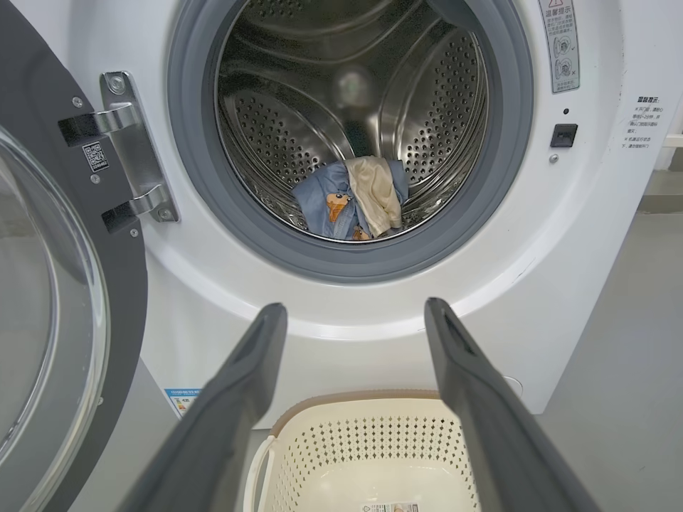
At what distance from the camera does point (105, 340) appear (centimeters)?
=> 20.7 centimeters.
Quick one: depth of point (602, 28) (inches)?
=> 9.7 inches.
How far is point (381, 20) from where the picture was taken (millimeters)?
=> 515 millimeters.
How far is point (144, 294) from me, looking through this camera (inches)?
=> 12.7 inches.
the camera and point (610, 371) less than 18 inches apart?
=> No.
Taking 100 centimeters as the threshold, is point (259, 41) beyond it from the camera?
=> No.
